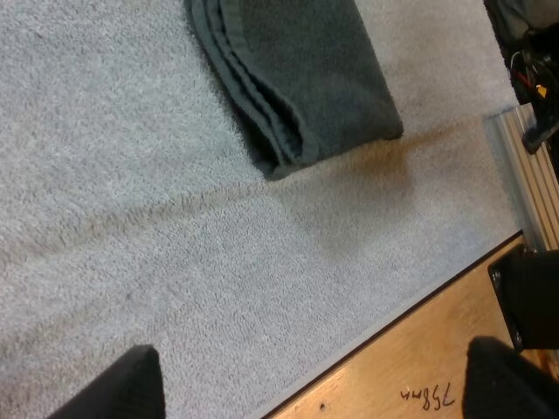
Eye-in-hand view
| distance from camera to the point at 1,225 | 10 inches |
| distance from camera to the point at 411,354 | 17 inches |
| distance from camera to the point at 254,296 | 14 inches |
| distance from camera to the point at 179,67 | 14 inches |
